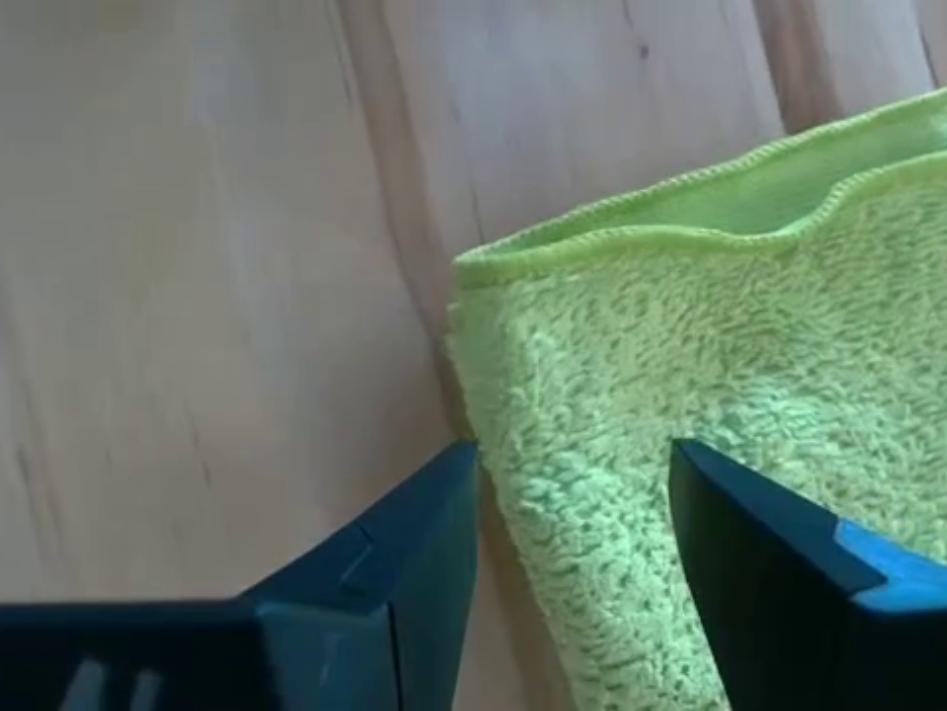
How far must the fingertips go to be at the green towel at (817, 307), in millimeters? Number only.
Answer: 72
